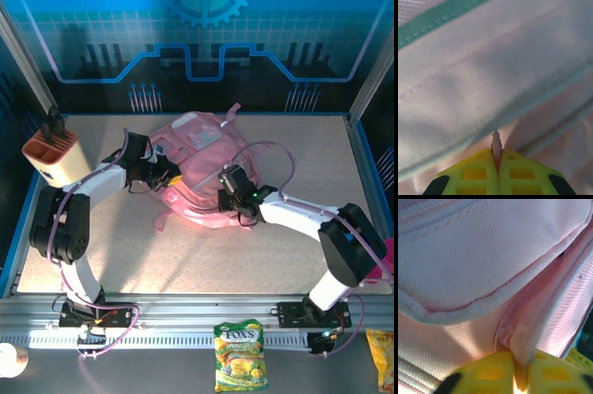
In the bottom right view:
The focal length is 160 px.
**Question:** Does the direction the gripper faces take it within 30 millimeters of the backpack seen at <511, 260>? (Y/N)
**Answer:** N

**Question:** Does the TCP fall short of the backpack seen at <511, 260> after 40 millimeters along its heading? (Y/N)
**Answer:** N

